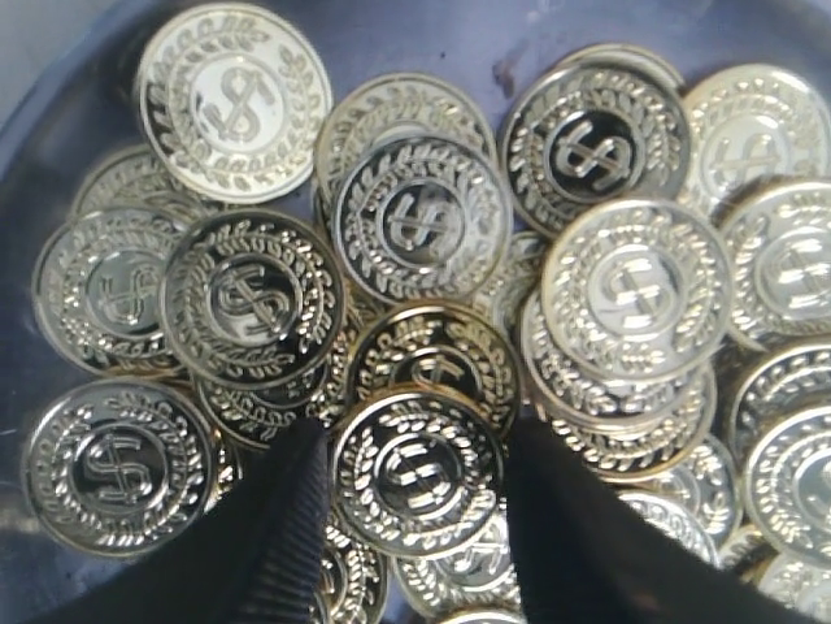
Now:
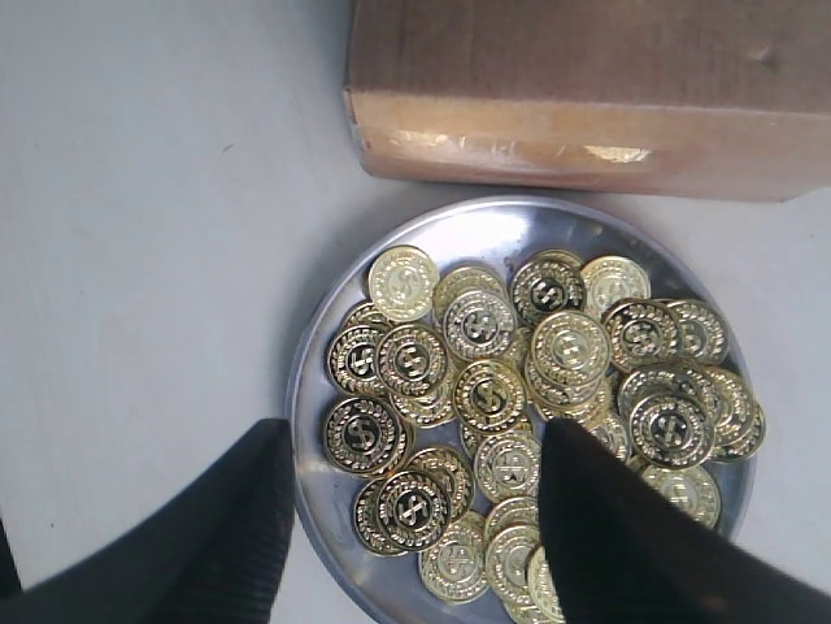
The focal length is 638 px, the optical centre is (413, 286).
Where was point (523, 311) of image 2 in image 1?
[530, 193]
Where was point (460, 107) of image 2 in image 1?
out of view
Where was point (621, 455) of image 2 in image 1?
[714, 527]
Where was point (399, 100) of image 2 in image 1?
out of view
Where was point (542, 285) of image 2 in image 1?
[583, 130]
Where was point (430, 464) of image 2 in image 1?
hidden
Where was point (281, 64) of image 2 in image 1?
out of view
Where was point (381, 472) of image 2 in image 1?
hidden
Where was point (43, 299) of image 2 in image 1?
out of view
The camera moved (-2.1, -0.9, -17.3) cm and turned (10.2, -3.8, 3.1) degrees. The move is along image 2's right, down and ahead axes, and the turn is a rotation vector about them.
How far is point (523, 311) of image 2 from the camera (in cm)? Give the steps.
In image 1: (530, 193)
Lens distortion: small
Corrected for the turn = (530, 193) rotated by (-10.2, 3.8, -3.1) degrees = (571, 299)
Shift in x = 571 - 523 = 48 px
Pixels from centre = 571 - 413 = 158 px
Depth = (focal length * move right - pixels from centre * move ahead) / shift = (638 * (-2.1) - 158 * (-17.3)) / 48 = (-1339.8 - (-2733.4)) / 48 = 1393.6 / 48 = 29.0 cm
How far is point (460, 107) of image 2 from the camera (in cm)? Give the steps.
In image 1: out of view, so can't triangulate
Estimated depth ≈ 20.6 cm
